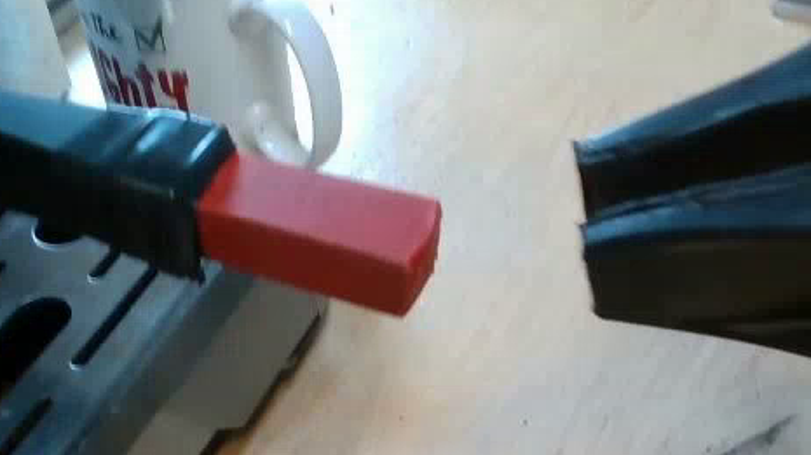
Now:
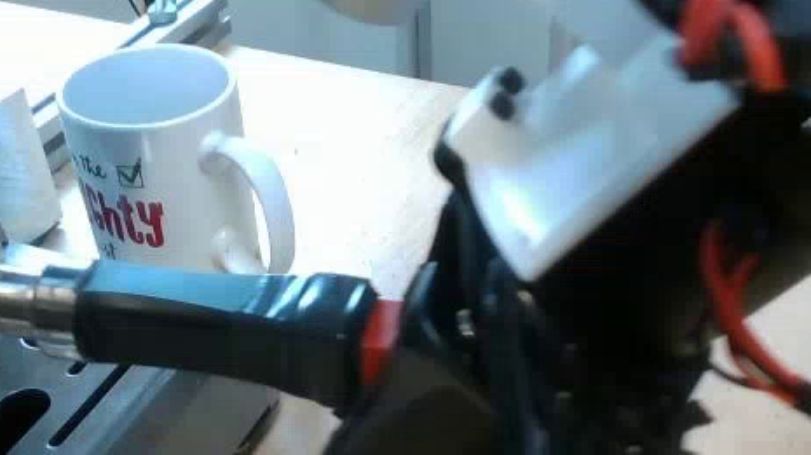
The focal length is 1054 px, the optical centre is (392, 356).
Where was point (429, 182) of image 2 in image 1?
[484, 47]
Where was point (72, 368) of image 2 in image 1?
[94, 271]
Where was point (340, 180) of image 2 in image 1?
[385, 44]
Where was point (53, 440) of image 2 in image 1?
[76, 358]
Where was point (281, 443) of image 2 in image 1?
[332, 356]
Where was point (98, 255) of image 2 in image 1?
hidden
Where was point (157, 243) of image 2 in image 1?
hidden
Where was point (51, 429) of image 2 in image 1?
[74, 345]
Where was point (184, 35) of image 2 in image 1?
out of view
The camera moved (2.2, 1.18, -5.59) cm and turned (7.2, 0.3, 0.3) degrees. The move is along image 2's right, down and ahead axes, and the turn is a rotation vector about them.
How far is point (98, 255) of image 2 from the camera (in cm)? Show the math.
Same point in image 1: hidden, so can't triangulate
Estimated depth ≈ 54.3 cm
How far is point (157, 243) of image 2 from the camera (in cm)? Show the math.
Same point in image 1: hidden, so can't triangulate
Estimated depth ≈ 49.5 cm
